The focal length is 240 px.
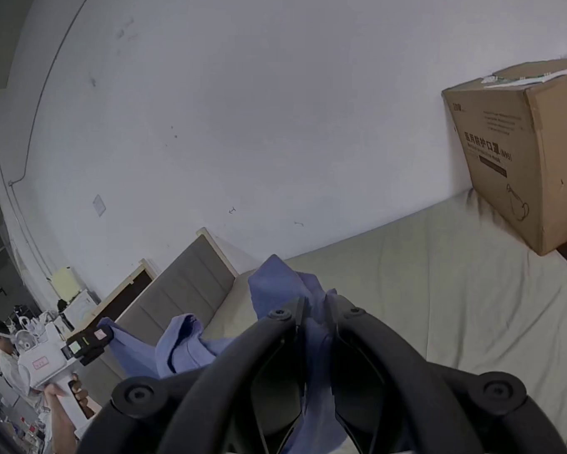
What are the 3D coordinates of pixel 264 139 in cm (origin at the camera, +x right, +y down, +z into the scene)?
(-10.3, -42.1, 110.8)

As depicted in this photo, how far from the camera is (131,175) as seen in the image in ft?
4.824

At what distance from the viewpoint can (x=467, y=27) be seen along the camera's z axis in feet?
1.790

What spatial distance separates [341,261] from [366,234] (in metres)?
0.203

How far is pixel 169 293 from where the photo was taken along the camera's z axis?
3.635ft

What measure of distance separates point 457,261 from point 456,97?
631 millimetres

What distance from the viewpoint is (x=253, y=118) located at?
1066 millimetres

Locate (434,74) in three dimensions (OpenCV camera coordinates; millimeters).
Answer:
(631, -646, 726)

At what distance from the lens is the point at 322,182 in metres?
1.131

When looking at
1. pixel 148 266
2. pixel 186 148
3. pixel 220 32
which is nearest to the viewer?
pixel 220 32

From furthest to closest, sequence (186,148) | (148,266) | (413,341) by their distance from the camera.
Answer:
(148,266) > (186,148) > (413,341)

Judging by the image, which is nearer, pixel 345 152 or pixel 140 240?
pixel 345 152

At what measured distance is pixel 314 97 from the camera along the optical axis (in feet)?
3.087

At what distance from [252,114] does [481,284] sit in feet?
3.801

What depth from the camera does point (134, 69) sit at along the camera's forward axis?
1089mm

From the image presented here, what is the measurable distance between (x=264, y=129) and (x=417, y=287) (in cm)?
94.4

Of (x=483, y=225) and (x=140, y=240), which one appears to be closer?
(x=483, y=225)

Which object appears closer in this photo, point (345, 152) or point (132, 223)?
point (345, 152)

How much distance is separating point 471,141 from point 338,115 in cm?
59.4

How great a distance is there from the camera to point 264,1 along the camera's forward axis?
2.496 feet

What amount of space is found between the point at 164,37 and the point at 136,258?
1.701m

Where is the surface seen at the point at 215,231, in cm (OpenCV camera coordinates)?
(-43.3, 3.6, 147.8)

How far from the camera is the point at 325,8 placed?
0.713 m
